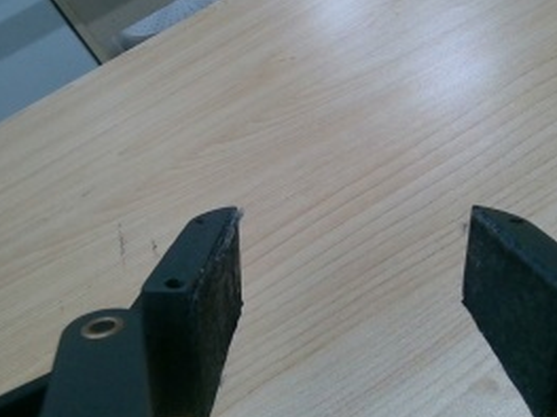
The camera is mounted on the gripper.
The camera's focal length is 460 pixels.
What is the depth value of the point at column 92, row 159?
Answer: About 368 millimetres
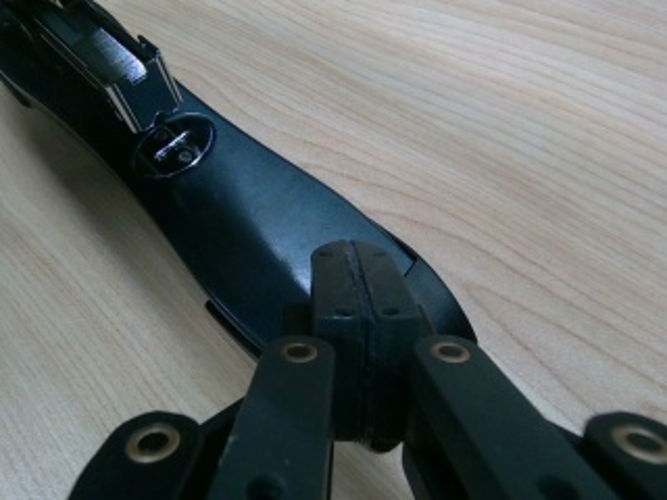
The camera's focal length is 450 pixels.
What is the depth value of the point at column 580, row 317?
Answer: About 125 millimetres
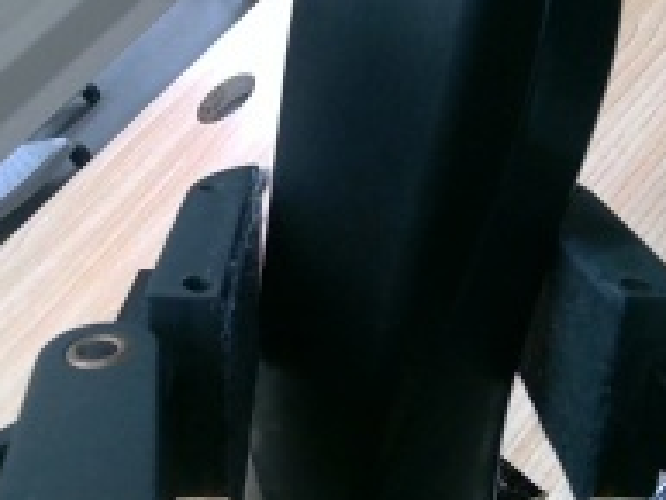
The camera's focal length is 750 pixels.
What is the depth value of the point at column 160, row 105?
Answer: About 560 millimetres
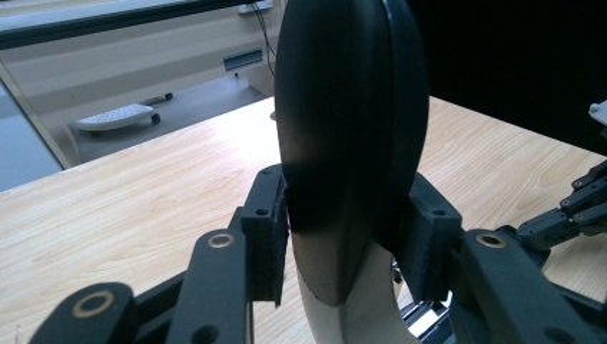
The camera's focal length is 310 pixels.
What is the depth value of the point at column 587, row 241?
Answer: About 302 millimetres
